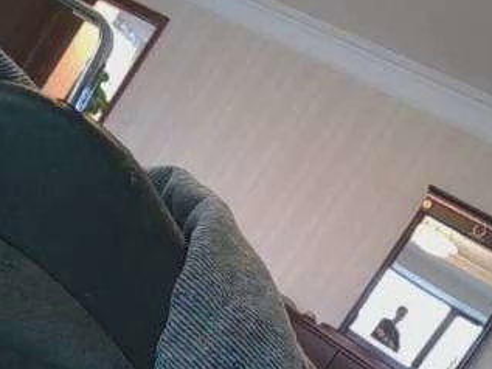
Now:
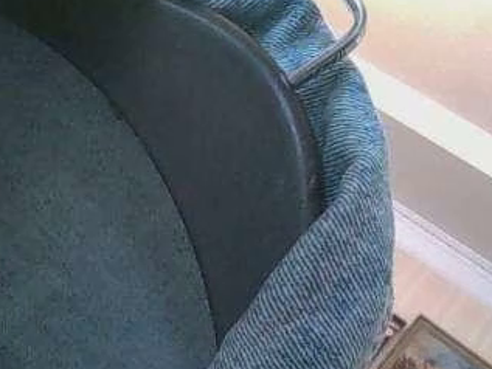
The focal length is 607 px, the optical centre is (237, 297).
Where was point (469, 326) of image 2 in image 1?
out of view
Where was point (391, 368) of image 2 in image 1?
out of view
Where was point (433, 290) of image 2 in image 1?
out of view
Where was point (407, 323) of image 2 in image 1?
out of view
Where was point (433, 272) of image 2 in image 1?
out of view
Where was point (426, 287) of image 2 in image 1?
out of view
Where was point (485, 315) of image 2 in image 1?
out of view
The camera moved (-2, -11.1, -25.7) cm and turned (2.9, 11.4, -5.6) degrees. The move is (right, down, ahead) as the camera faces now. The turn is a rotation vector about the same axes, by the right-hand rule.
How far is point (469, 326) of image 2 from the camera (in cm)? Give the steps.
In image 1: out of view, so can't triangulate
Depth by eye ≈ 365.4 cm
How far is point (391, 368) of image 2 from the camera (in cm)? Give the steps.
In image 1: out of view, so can't triangulate
Depth by eye ≈ 366.9 cm
